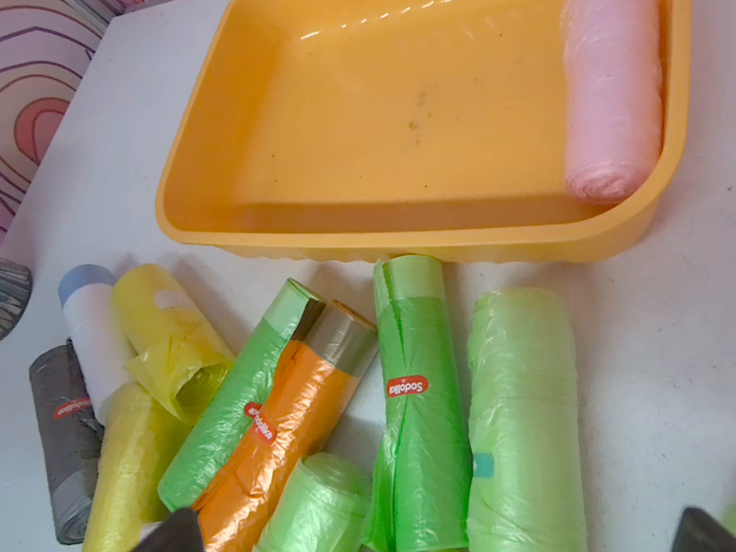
Q: camera to the spot at pixel (659, 98) distance pls
In mm, please. A rough figure will do. Reply in plain English.
A: The estimated depth of the spot at pixel (659, 98) from the camera is 249 mm.
Q: Does the camera see the spot at pixel (397, 123) at a greater distance than the spot at pixel (677, 230)? Return a boolean.
A: true
Q: How much distance separates the camera from the spot at pixel (654, 388) in mm? A rough figure will do. Reply in plain English.
A: The spot at pixel (654, 388) is at a depth of 237 mm.
Q: Compute the depth of the spot at pixel (474, 148) in camera coordinates. In mm, please. A rough figure will do. Reply in plain English.
A: From where the picture was taken, the spot at pixel (474, 148) is about 341 mm away.
Q: Can you tell if the spot at pixel (414, 120) is more than 900 mm away from the camera? Return a boolean.
A: false
Q: From the camera, how far is the spot at pixel (464, 269) in mm? A rough figure will do. Reply in plain English.
A: Looking through the camera, the spot at pixel (464, 269) is about 314 mm away.
